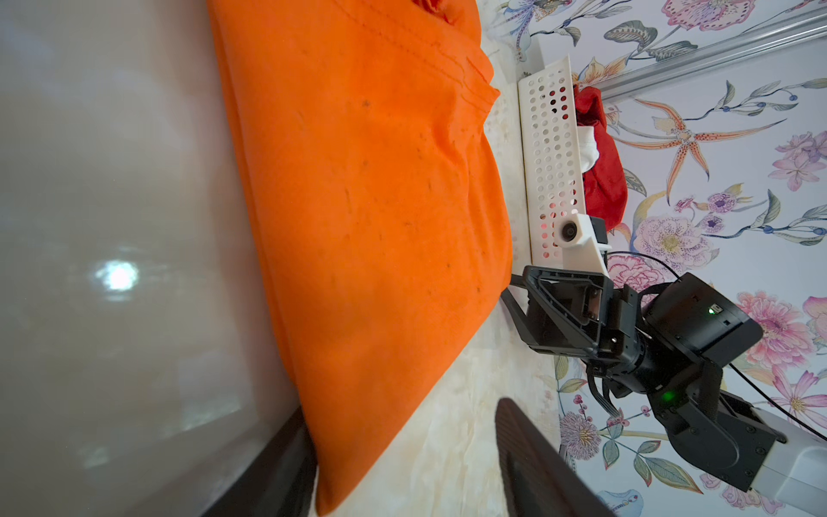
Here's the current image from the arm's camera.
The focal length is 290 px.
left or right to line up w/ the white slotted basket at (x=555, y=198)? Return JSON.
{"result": "right"}
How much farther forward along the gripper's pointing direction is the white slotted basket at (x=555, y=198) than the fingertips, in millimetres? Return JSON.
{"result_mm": 373}
